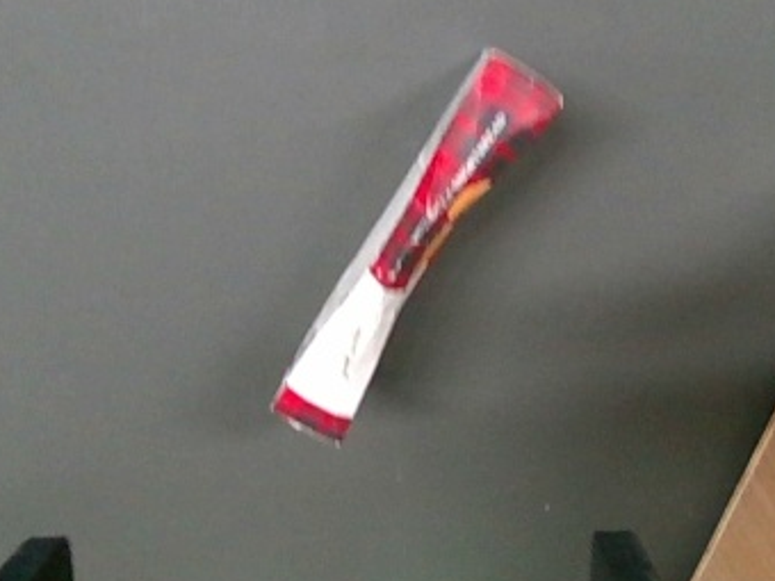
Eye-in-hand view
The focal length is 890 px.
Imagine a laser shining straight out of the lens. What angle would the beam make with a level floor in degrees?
73 degrees
